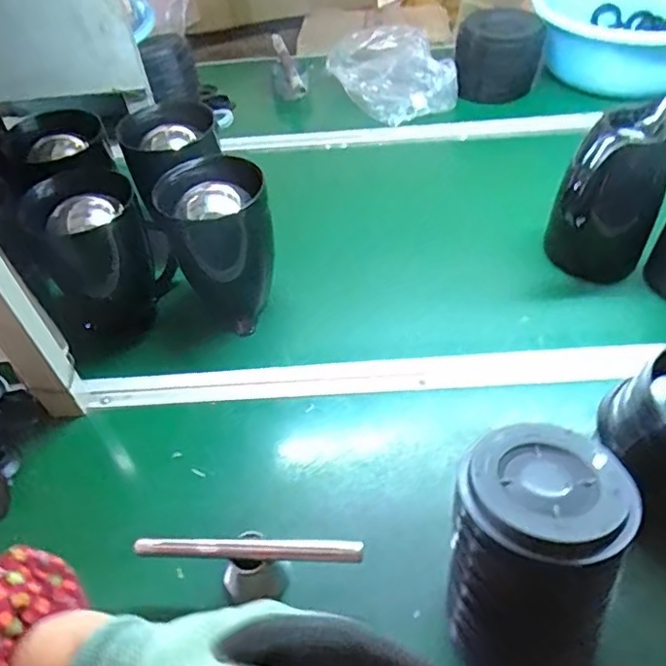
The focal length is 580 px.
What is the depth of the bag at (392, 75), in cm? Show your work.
Endpoints: (326, 69), (456, 69)
Physical size ≈ 25.7 cm
Size in pixels = 456 - 326 = 130 px
Distance = focal length * physical size / size in pixels = 580 * 25.7 / 130 = 114.7 cm
